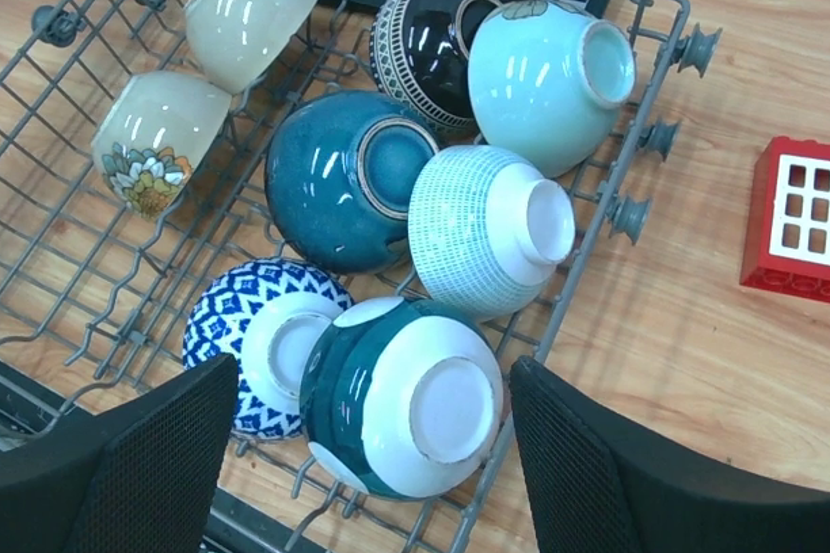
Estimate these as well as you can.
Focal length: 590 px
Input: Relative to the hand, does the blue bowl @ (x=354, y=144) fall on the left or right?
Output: That's left.
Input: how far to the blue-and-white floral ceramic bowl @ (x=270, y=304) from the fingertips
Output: 18.5cm from the fingertips.
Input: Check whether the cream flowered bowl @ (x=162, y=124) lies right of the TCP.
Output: No.
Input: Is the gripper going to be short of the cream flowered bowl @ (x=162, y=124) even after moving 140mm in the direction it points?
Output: Yes.
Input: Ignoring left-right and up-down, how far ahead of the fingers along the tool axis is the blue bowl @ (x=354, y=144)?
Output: 19.6cm forward.
